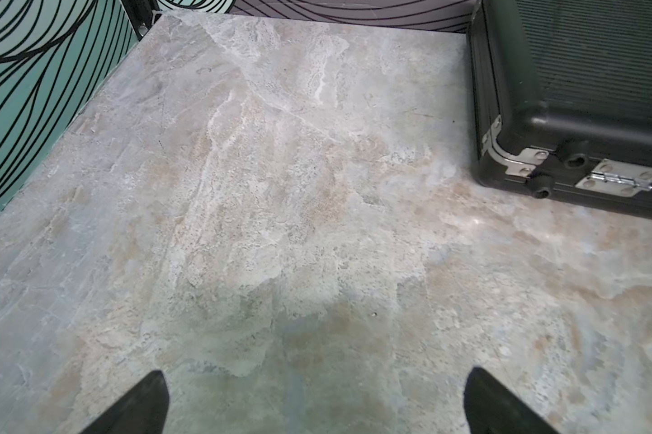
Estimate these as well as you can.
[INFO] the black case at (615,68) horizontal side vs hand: right
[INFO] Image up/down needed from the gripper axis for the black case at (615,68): up
